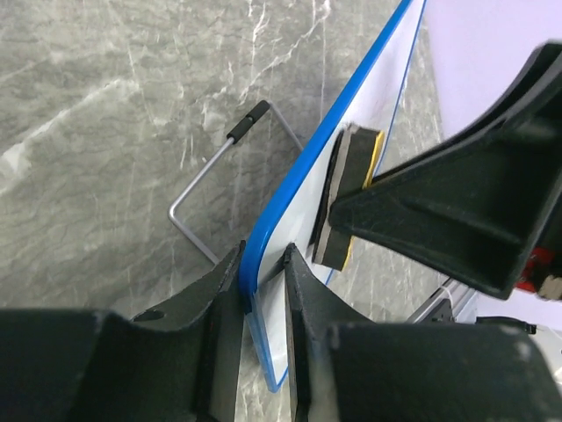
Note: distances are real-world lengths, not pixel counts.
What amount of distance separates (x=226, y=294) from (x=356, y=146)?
0.09 m

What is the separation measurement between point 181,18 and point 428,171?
229 mm

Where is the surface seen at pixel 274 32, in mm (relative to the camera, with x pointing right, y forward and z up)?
(-5, 343, 182)

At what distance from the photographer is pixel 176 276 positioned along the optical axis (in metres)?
0.24

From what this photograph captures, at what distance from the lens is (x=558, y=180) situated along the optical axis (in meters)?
0.12

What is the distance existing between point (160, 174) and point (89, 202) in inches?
2.03

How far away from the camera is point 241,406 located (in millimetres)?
79

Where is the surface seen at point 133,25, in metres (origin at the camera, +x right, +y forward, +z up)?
(-0.102, 0.237, 0.131)

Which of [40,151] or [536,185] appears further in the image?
[40,151]

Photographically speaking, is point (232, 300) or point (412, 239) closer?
point (232, 300)

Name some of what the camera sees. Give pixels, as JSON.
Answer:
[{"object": "bent wire leg", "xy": [198, 178]}]

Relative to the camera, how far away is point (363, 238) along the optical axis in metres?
0.16

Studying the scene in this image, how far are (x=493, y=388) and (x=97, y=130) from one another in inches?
9.32

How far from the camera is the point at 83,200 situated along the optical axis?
0.20 meters

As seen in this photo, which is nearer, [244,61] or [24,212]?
[24,212]

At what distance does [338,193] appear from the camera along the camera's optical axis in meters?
0.16

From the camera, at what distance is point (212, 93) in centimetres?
28.1

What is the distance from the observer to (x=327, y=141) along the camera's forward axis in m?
0.14
